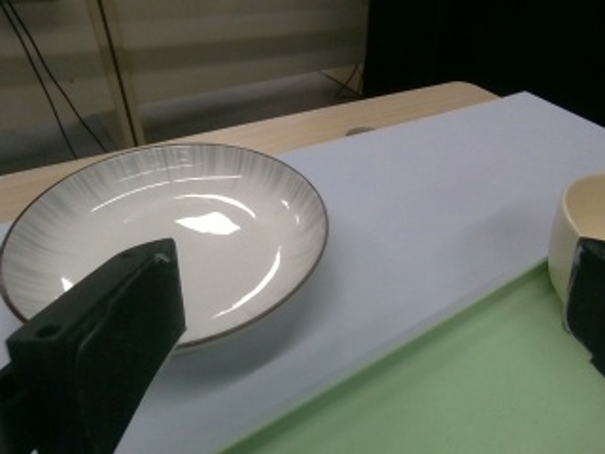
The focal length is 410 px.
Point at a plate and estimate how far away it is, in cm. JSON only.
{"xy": [212, 195], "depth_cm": 30.1}
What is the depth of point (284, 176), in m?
0.30
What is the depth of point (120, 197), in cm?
28.5
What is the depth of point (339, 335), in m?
0.23
